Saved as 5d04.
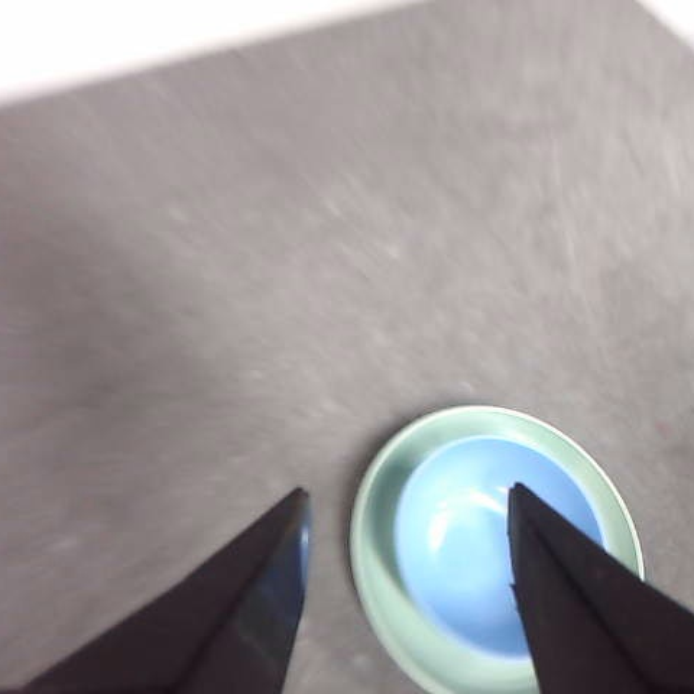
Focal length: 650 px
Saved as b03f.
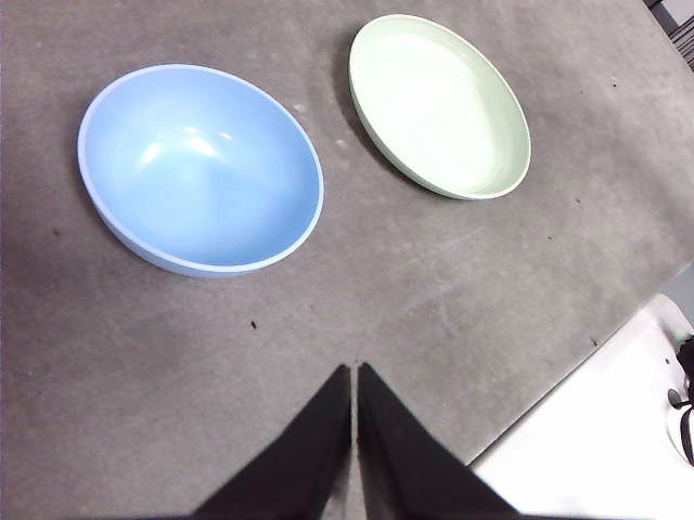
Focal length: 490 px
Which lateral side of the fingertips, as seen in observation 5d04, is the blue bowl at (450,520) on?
Right
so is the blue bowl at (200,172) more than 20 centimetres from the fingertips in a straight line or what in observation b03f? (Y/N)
Y
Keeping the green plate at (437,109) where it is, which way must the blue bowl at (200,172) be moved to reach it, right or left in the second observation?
Right
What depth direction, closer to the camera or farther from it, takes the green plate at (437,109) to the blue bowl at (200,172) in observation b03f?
Closer
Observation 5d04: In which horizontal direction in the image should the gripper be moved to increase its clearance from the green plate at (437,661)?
Left
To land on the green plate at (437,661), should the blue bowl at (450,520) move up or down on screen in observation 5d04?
Down
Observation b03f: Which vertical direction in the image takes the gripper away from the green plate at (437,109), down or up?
Down
